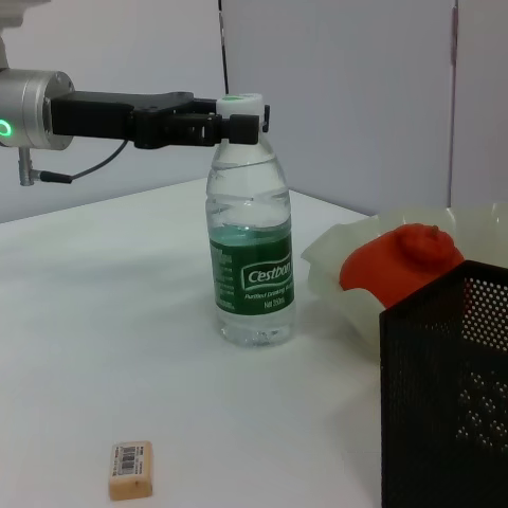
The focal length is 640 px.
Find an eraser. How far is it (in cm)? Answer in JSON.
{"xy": [129, 468], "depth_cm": 34.4}
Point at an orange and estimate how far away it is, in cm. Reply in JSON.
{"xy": [402, 258], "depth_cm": 44.6}
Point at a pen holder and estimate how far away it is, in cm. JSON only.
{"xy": [445, 392], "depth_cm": 25.5}
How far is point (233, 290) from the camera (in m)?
0.455
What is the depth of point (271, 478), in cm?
34.3
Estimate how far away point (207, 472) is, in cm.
35.3
